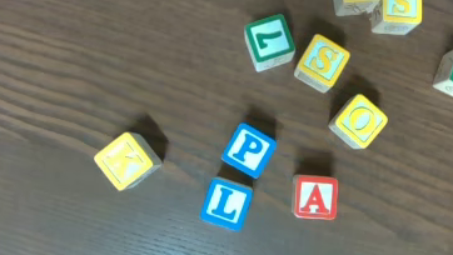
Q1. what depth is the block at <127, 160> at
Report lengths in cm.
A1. roughly 28.0cm

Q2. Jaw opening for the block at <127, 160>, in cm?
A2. roughly 3.4cm

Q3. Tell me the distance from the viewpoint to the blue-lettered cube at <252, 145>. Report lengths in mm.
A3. roughly 287mm

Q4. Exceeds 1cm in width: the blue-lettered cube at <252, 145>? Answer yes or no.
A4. yes

